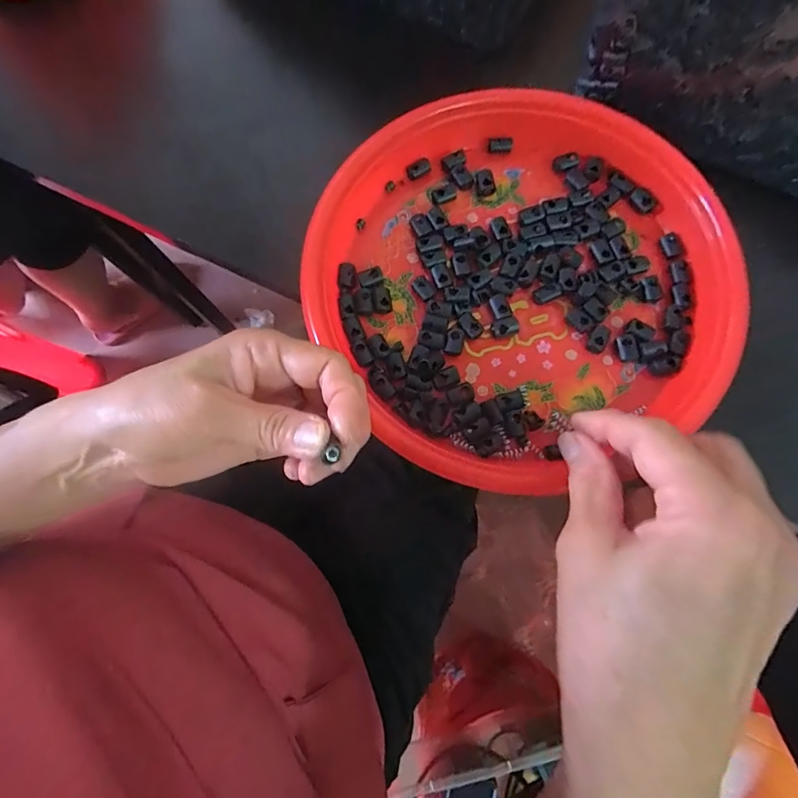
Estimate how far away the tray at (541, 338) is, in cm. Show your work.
Opposite edges: (301, 290), (749, 290)
Actual size ≈ 26.2 cm
Apparent size = 749 − 301 = 448 px
Focal length ≈ 450 px
Distance = focal length × actual size / apparent size = 450 × 26.2 / 448 = 26.3 cm
